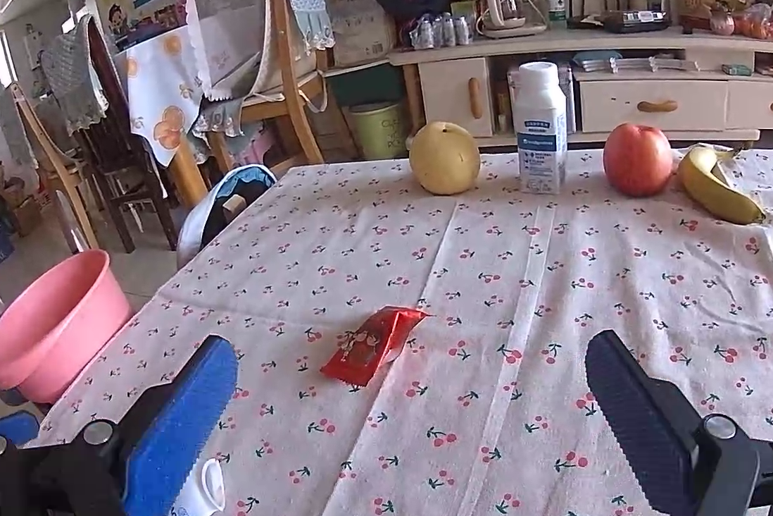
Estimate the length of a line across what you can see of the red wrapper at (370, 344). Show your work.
Physical size: about 7.3 cm
Opposite edges: (334, 379), (410, 307)
Apparent size = sqrt((410 - 334)^2 + (379 - 307)^2) = 105 px
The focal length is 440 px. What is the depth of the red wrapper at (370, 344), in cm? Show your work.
Distance = focal length * physical size / apparent size = 440 * 7.3 / 105 = 30.6 cm
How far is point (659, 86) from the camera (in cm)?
124.3
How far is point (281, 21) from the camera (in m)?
1.281
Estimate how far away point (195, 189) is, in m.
1.445
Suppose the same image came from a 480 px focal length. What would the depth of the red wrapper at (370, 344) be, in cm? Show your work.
Distance = focal length * physical size / apparent size = 480 * 7.3 / 105 = 33.4 cm
